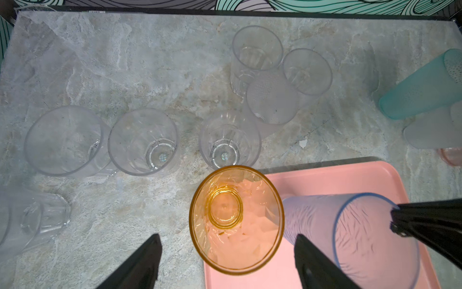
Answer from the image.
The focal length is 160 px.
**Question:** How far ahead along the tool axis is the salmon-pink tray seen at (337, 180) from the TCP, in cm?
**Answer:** Roughly 18.5 cm.

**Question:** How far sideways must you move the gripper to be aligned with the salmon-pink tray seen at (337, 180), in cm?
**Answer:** Right 20.8 cm.

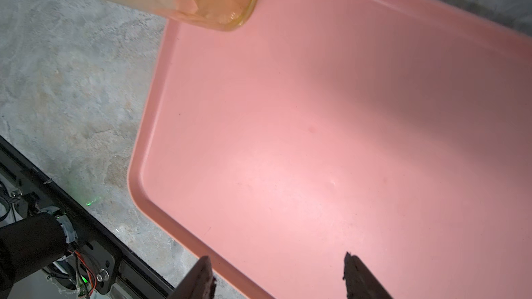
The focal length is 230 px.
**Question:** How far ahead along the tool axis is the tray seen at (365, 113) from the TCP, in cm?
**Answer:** Roughly 10.1 cm.

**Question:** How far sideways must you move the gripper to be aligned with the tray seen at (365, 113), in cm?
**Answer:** Right 6.9 cm.

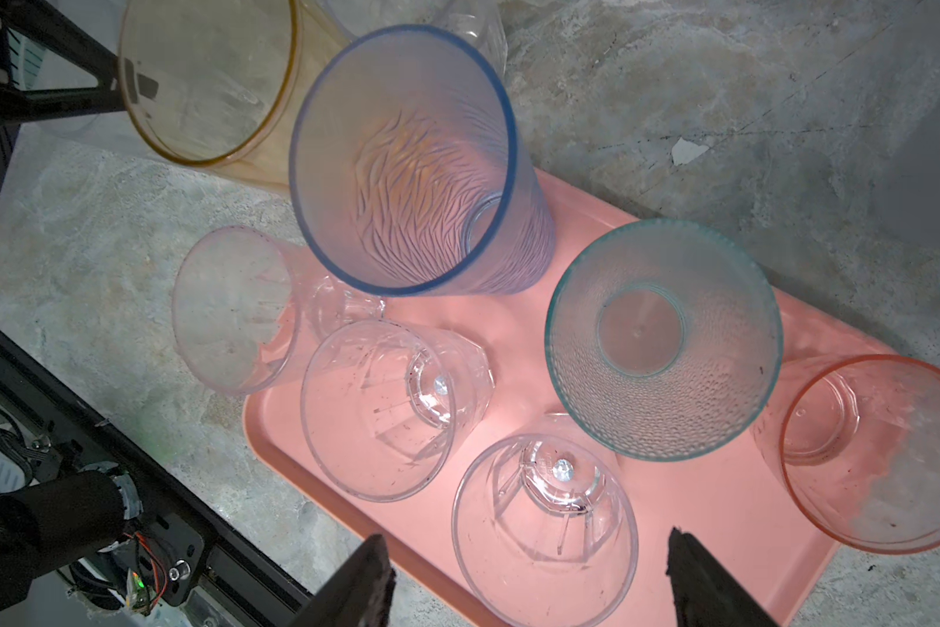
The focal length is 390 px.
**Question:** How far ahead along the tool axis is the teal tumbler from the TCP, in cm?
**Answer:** Roughly 6.1 cm.

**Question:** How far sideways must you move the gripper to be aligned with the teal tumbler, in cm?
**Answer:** Right 4.9 cm.

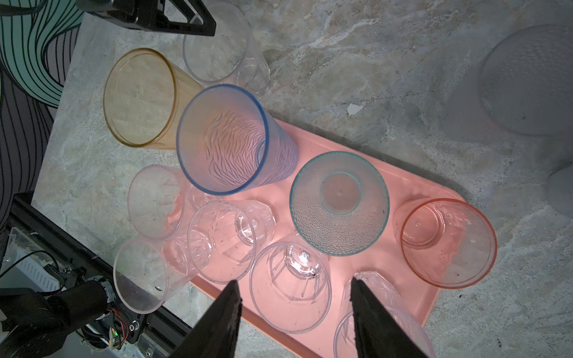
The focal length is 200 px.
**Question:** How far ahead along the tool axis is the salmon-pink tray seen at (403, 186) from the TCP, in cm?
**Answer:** Roughly 16.1 cm.

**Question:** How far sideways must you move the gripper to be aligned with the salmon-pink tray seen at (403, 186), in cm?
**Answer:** Right 14.0 cm.

